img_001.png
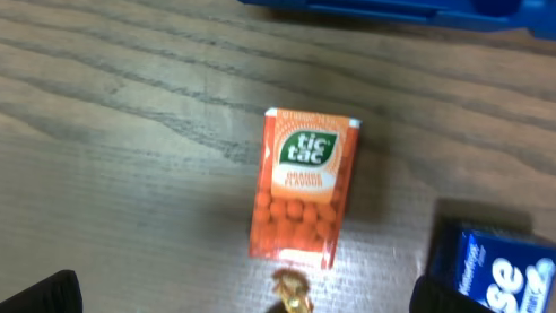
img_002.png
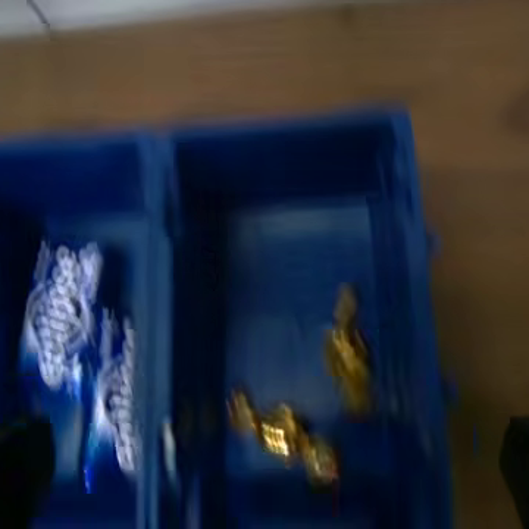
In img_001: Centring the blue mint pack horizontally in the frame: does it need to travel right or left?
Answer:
Left
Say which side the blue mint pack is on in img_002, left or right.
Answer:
Left
